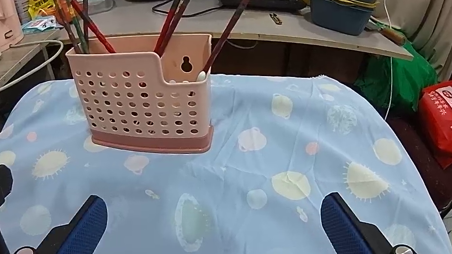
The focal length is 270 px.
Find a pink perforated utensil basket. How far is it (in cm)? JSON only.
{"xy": [135, 108], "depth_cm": 32.8}
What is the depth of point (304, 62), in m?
0.818
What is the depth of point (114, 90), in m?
0.315
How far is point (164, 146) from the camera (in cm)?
36.3
